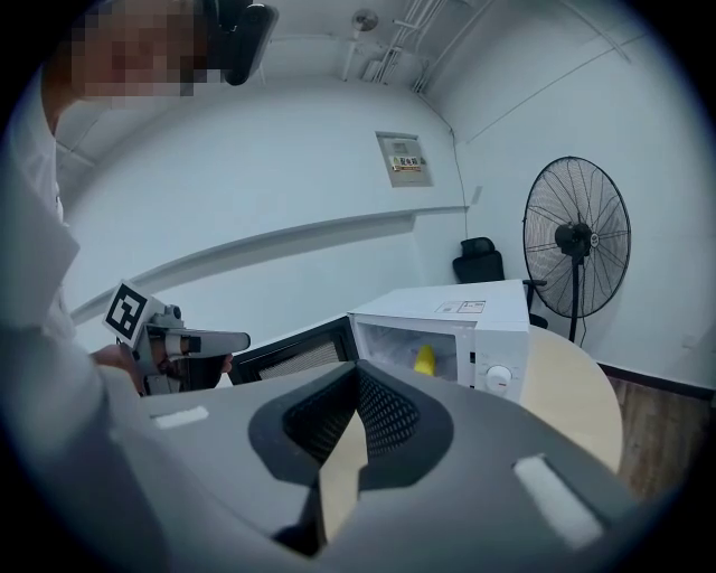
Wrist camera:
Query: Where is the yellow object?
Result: The yellow object is in the white microwave.
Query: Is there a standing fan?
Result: Yes
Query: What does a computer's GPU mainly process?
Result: Graphics
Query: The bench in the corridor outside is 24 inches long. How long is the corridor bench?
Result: 24 inches
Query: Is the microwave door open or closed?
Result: Open
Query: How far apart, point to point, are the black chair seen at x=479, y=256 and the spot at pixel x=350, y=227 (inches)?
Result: approximately 45.3 in
